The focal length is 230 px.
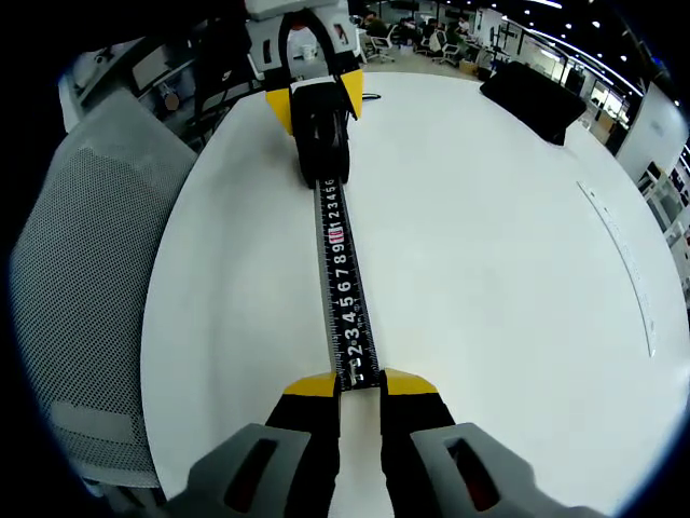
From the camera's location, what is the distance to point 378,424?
0.108 meters

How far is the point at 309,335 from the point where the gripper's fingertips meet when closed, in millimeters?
38

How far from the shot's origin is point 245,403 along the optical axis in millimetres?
116

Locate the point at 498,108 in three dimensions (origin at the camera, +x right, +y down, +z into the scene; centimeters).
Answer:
(30.1, -32.5, 32.0)

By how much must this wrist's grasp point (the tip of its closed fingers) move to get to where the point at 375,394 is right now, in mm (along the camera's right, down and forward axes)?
(9, 14, -8)

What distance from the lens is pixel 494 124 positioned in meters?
0.274

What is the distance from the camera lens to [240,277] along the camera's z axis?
16.0cm

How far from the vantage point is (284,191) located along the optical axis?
202 millimetres

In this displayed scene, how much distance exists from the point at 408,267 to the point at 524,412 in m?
0.141

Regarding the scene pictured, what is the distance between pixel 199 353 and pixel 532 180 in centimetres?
38.1

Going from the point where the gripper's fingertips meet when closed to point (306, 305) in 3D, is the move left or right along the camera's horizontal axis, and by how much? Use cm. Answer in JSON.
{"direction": "left", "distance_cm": 3.5}

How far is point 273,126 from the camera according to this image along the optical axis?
280 millimetres

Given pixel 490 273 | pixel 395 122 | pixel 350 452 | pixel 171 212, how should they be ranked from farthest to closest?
1. pixel 395 122
2. pixel 171 212
3. pixel 490 273
4. pixel 350 452

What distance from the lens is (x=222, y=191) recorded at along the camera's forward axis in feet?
0.701

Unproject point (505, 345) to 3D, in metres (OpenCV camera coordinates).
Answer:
(0.104, 0.055, 0.125)

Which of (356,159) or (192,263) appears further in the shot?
(356,159)

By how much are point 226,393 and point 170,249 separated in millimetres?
158

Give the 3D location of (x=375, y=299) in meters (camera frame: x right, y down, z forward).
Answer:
(0.014, 0.022, 0.148)

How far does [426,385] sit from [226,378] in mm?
126

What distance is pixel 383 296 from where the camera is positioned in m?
0.148

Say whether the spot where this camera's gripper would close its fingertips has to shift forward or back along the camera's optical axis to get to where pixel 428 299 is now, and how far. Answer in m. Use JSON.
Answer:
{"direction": "forward", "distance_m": 0.020}

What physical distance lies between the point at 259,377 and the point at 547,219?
0.296 meters

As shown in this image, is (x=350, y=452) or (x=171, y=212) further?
(x=171, y=212)

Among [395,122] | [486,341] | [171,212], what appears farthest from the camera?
[395,122]

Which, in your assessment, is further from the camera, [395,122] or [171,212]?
[395,122]

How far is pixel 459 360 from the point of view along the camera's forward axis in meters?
0.124

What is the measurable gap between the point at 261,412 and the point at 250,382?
21 mm
